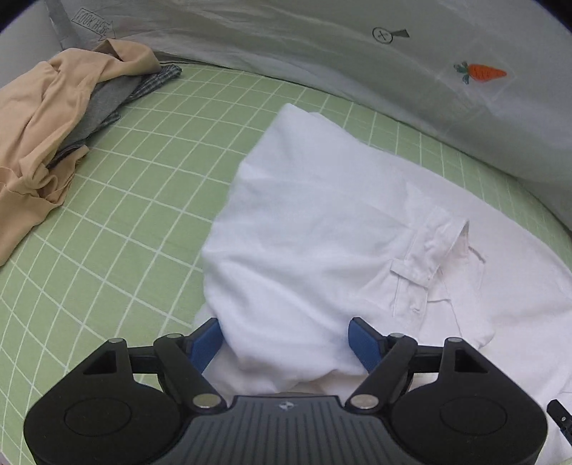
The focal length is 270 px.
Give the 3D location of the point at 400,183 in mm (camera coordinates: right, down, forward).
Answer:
(99, -68, 214)

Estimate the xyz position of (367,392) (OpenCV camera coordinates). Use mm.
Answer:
(22, 36, 64)

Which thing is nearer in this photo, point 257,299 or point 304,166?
point 257,299

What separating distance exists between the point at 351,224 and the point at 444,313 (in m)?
0.11

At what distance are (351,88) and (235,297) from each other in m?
0.35

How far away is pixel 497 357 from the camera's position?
195 mm

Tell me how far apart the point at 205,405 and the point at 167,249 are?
0.19m

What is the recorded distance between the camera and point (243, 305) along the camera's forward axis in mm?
151

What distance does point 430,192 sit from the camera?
262 millimetres

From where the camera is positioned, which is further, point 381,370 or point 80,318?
point 80,318

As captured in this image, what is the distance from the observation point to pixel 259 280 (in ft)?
0.54

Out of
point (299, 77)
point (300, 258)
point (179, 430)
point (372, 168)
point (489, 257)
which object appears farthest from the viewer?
point (299, 77)

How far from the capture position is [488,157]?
12.61 inches

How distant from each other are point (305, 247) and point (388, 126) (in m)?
0.28

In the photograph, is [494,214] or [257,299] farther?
[494,214]

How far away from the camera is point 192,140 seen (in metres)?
0.28

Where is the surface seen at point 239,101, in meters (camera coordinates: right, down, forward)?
(-0.066, -0.222, 0.324)

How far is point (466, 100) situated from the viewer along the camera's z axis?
25.7 centimetres

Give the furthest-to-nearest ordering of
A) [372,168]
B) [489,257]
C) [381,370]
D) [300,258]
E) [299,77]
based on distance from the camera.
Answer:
[299,77] → [489,257] → [372,168] → [300,258] → [381,370]

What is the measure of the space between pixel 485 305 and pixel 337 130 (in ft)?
0.76

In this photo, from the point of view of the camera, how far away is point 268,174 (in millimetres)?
199

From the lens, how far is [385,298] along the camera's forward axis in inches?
7.17

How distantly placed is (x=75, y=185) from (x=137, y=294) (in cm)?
18.3
